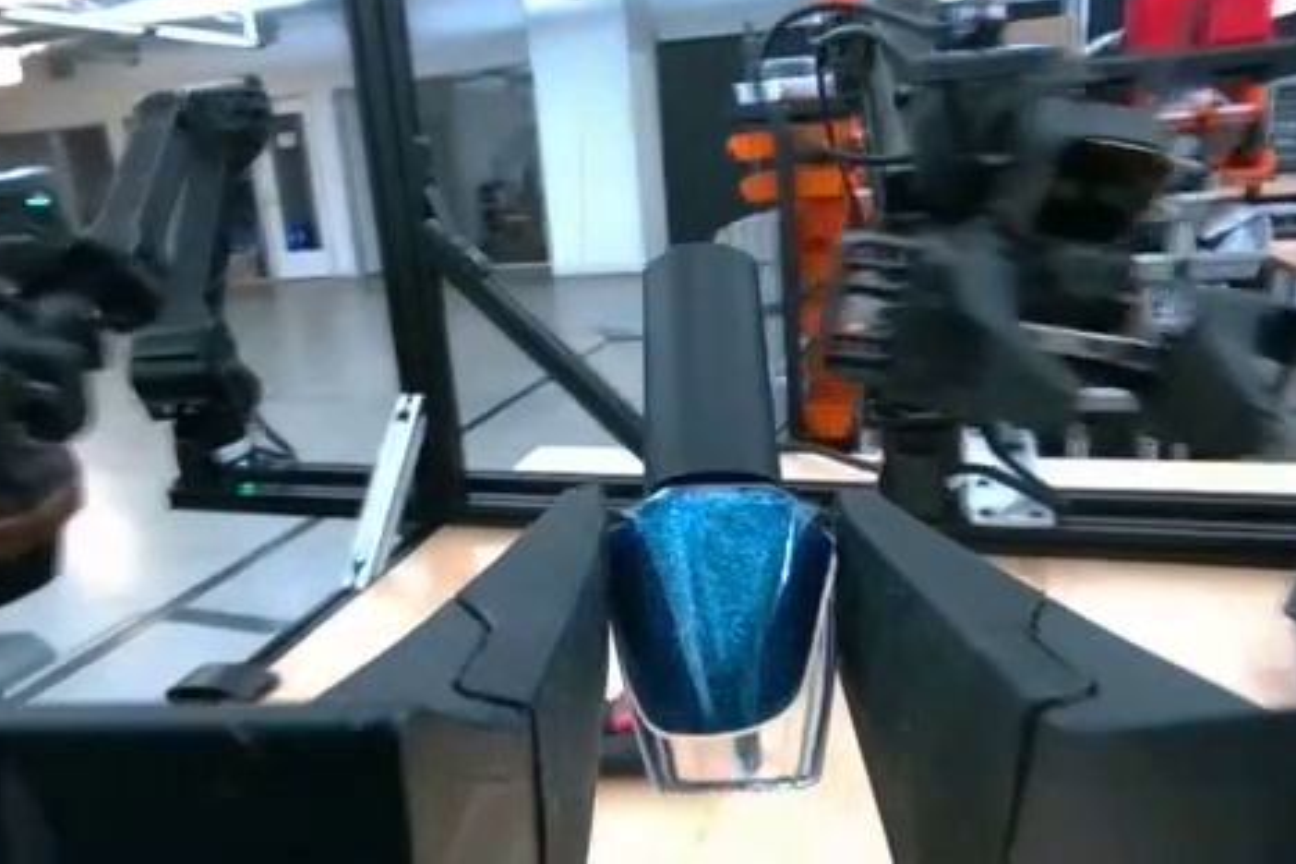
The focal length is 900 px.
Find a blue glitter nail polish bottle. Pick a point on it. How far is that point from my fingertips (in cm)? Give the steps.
Where the fingertips would meet: at (715, 524), depth ≈ 10.9 cm
Blue glitter nail polish bottle: at (721, 549), depth ≈ 9.1 cm
Forward = object depth − fingertip depth = 9.1 − 10.9 = -1.8 cm
Right of the fingertips ≈ -0.1 cm
Down from the fingertips ≈ 0.0 cm
Straight-line distance = √(forward² + right² + down²) = √((-1.8)² + (-0.1)² + 0.0²) = 1.8 cm
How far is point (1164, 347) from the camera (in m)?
0.331
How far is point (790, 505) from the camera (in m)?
0.096
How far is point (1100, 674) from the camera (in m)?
0.062
